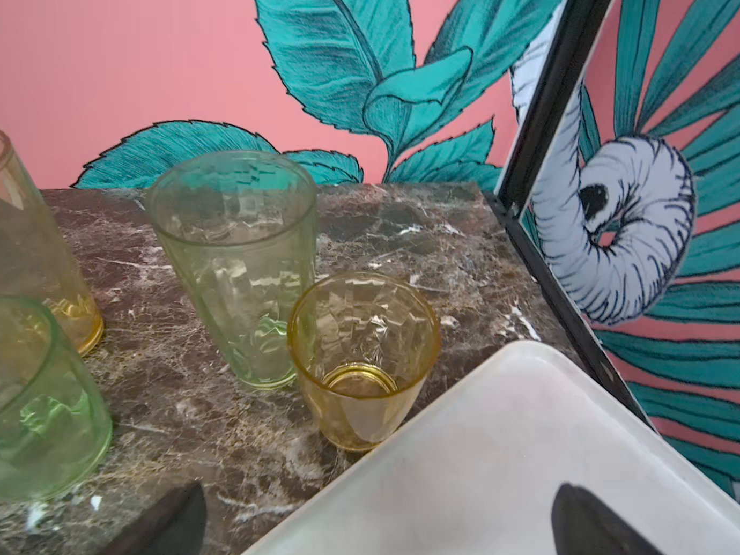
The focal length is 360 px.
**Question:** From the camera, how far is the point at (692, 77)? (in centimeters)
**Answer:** 28.6 centimeters

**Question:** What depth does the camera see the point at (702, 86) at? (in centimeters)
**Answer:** 27.8 centimeters

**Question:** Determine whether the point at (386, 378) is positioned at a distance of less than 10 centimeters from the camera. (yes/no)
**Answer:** No

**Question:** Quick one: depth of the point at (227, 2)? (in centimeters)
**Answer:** 35.1 centimeters

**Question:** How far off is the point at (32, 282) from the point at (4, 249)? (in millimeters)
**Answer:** 28 millimeters

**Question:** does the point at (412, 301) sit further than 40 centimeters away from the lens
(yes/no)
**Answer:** No

